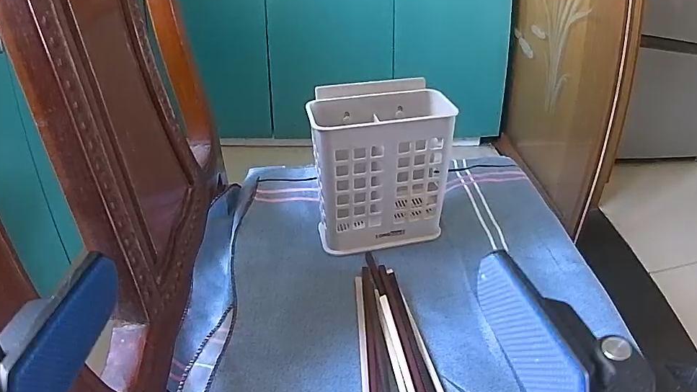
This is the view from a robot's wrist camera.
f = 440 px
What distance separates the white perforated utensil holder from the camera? about 422mm
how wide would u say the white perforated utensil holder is about 136mm
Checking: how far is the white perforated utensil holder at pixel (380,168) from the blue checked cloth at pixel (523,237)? about 189mm
